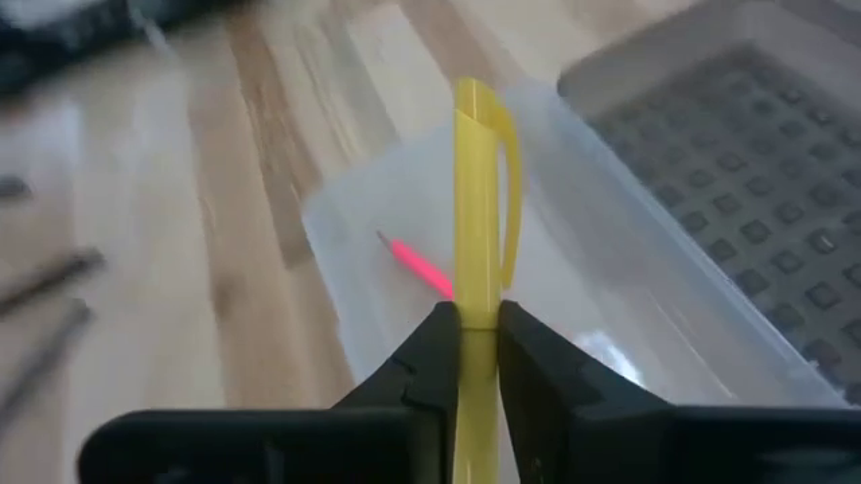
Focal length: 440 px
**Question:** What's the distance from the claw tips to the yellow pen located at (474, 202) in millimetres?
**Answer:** 29 millimeters

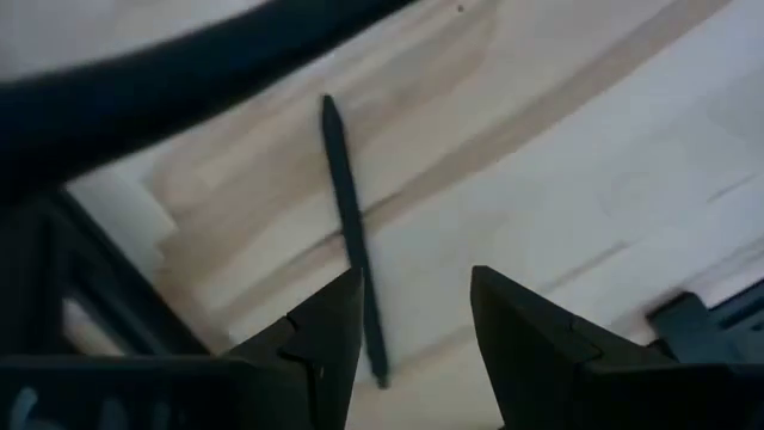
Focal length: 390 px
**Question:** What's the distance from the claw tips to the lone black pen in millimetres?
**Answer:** 84 millimeters

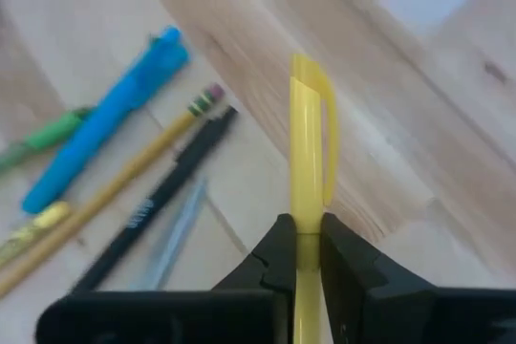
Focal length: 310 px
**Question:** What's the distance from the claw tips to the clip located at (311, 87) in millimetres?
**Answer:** 49 millimeters

